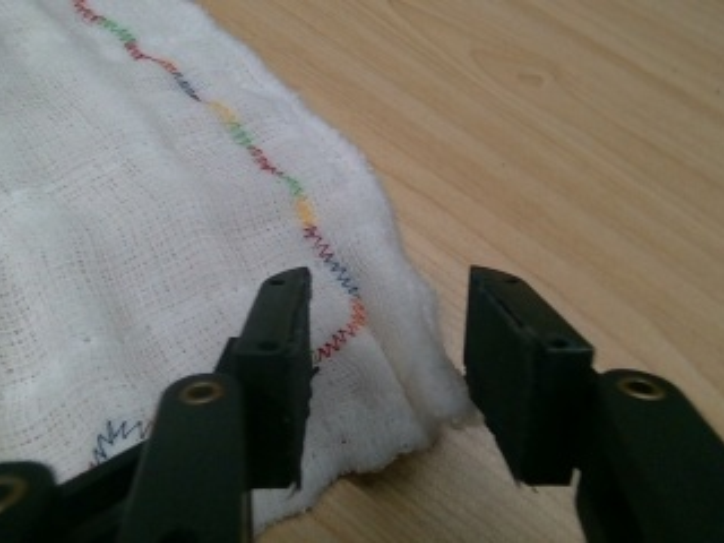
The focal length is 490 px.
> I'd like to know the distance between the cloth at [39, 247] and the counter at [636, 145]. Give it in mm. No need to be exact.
183 mm
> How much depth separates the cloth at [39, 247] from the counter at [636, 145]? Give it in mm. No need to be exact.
60 mm
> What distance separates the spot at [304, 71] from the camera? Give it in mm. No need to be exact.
164 mm
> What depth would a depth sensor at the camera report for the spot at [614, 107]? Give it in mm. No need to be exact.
177 mm
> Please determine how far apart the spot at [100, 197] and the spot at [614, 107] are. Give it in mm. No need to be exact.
171 mm
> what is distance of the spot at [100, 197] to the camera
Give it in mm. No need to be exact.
123 mm
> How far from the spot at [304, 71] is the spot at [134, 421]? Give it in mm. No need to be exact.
122 mm
